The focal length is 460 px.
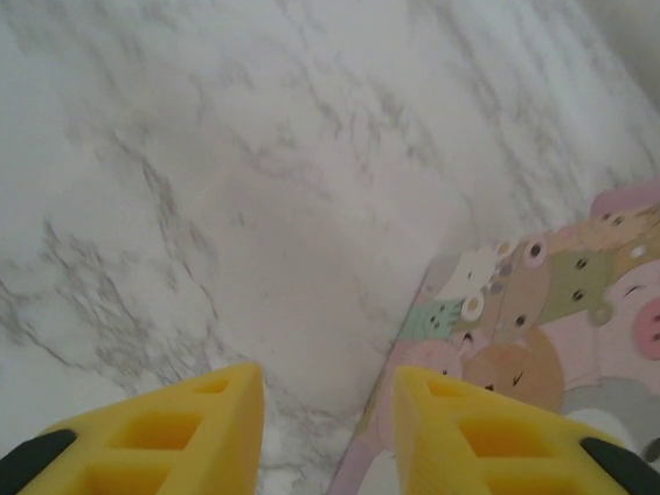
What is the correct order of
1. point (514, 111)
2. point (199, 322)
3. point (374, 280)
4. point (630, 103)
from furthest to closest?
point (630, 103), point (514, 111), point (374, 280), point (199, 322)

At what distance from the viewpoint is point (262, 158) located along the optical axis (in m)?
0.278

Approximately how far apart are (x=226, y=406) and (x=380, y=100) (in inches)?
11.95

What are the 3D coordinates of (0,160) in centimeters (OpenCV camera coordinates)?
(-15.3, -4.0, 20.7)

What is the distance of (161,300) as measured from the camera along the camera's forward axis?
0.232 m

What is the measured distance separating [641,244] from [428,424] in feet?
0.599

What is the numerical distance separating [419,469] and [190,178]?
0.216 metres

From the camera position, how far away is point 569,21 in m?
0.512

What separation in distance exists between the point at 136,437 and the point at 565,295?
205 mm

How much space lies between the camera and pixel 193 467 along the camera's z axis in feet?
0.186

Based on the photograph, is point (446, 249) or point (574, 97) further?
point (574, 97)

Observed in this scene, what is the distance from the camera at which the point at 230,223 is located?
260 millimetres

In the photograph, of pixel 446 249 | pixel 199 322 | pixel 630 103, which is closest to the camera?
pixel 199 322

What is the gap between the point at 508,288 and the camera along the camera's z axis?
25.2cm

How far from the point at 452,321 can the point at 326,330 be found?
0.249ft

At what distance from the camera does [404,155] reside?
0.340 meters

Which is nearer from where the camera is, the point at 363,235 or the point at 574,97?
the point at 363,235

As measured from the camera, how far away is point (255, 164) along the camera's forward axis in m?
0.275

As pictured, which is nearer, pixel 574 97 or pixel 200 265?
pixel 200 265

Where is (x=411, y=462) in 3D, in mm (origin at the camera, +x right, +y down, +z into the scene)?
(14, 37, 78)

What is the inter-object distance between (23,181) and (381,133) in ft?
0.739

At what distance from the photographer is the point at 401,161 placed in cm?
33.8

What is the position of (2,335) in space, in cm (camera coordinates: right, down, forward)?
(-14.3, 3.9, 19.5)
